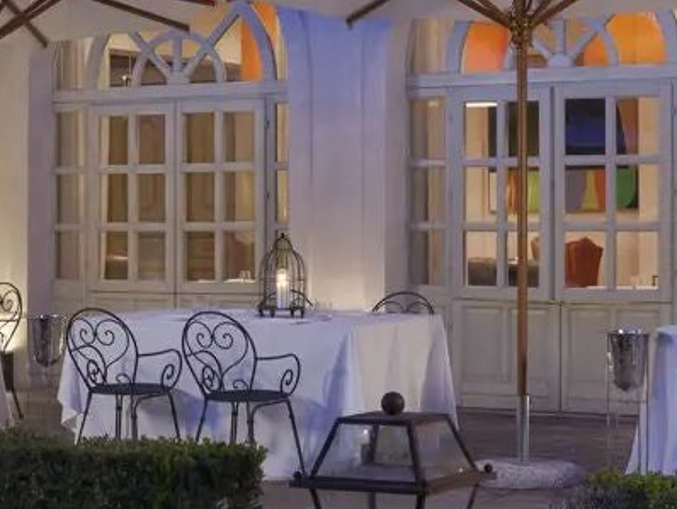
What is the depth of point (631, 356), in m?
8.945
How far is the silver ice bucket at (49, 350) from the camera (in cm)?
1084.4
